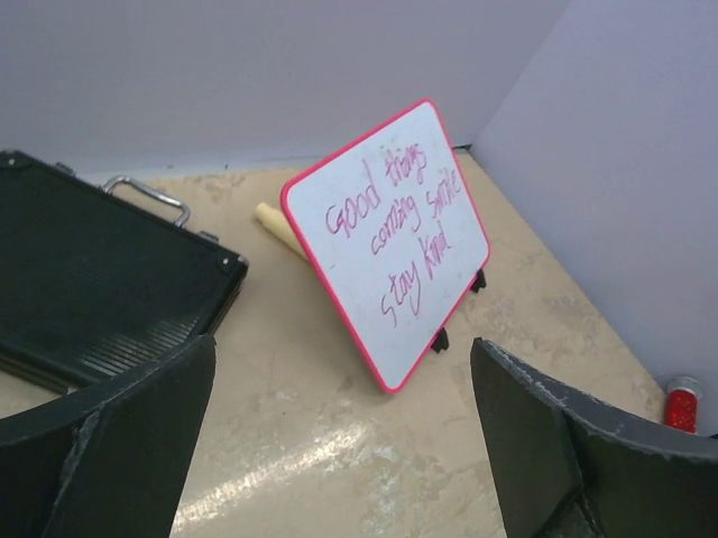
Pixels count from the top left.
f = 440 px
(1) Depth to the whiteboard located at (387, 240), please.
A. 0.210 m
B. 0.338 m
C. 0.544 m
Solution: C.
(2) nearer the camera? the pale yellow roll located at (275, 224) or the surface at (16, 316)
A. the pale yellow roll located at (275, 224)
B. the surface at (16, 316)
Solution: B.
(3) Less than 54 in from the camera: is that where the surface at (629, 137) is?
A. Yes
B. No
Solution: A.
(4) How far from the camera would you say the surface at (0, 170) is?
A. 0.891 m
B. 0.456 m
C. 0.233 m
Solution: B.
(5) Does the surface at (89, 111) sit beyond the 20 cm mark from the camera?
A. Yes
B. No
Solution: A.
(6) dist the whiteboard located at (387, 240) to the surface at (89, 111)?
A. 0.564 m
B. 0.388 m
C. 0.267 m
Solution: B.
